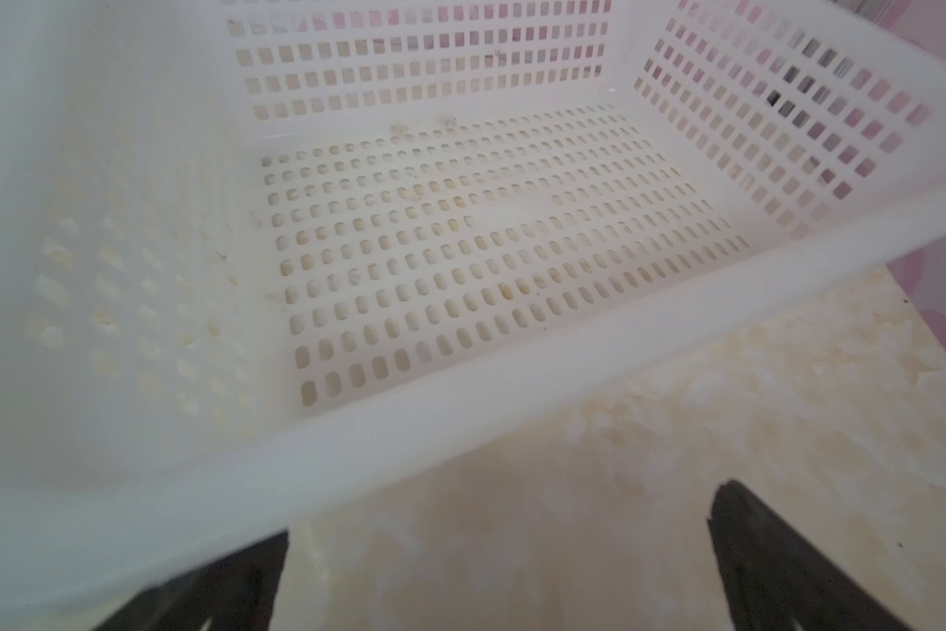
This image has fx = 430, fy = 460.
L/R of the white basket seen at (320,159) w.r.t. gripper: Left
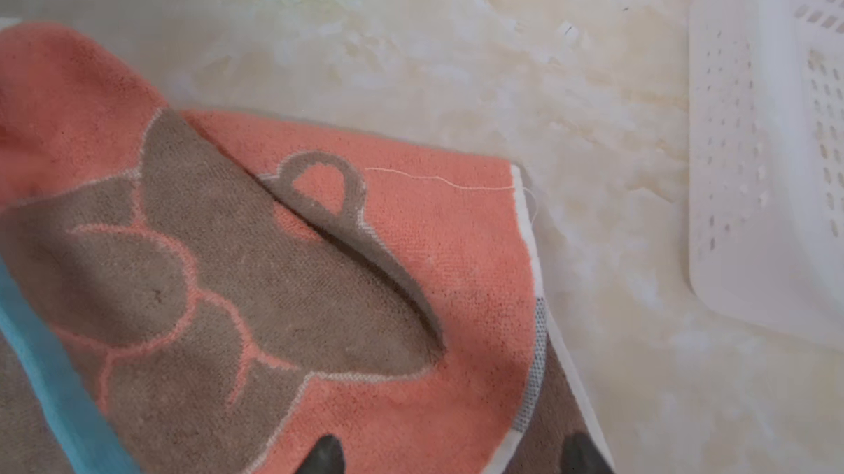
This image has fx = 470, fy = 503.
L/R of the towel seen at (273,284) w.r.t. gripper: Left
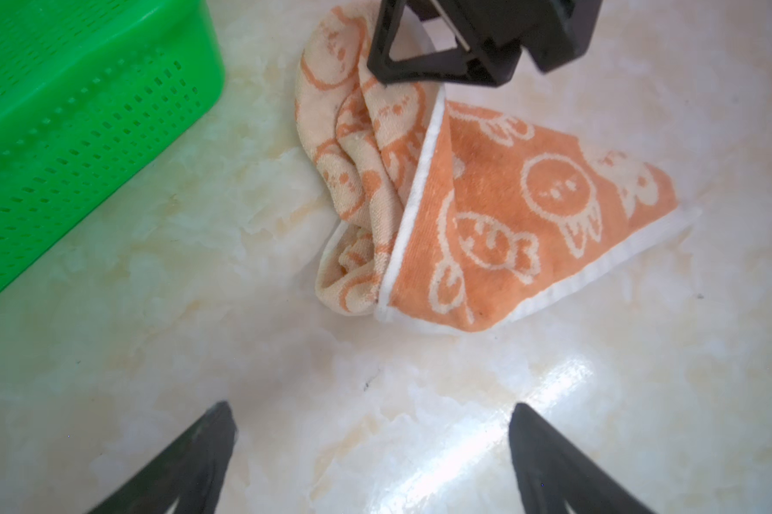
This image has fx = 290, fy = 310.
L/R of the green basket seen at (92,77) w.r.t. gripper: Left
